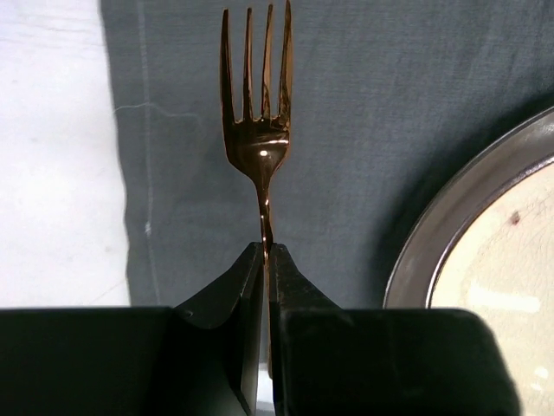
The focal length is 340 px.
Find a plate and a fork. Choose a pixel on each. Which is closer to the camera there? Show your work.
Plate: at (478, 253), depth ≈ 16.5 cm
Fork: at (256, 140), depth ≈ 12.4 cm
Comparison: 12.4 < 16.5
Closer to the camera: fork
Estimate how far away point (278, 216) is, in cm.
17.8
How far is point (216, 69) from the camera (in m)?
0.161
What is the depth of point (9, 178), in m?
0.202
